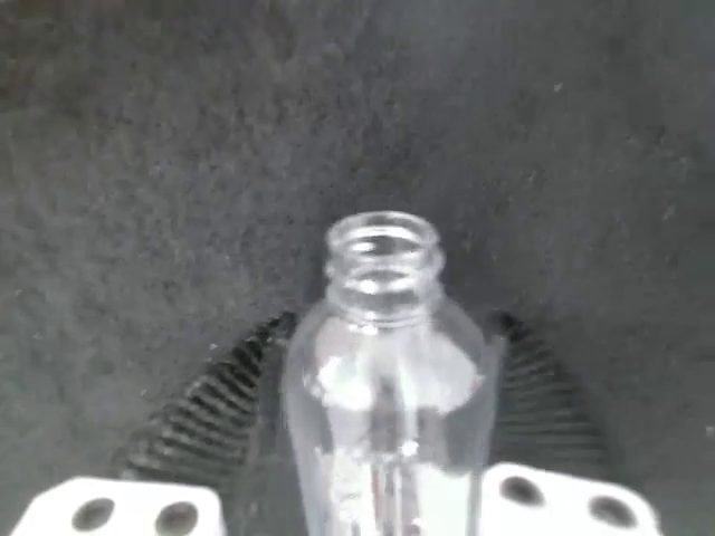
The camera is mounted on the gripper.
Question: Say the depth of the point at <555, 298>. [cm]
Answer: 12.6

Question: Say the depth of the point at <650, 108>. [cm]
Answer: 11.3

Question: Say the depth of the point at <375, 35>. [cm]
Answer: 10.6

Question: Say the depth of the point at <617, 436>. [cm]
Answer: 14.1

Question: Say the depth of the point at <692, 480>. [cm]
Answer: 14.8

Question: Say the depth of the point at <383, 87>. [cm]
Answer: 10.9

